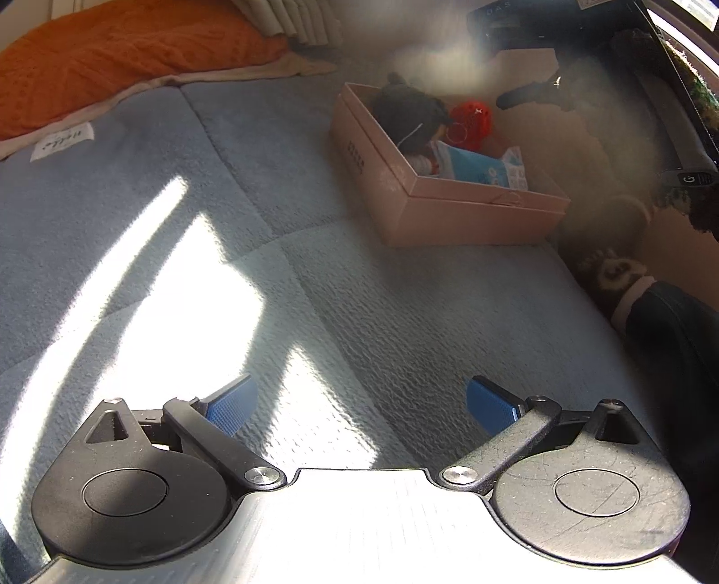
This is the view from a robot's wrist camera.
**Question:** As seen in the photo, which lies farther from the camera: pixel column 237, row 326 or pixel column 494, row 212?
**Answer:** pixel column 494, row 212

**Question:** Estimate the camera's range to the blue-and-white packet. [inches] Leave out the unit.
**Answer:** 11.2

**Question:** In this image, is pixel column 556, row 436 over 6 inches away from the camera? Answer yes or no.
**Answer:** no

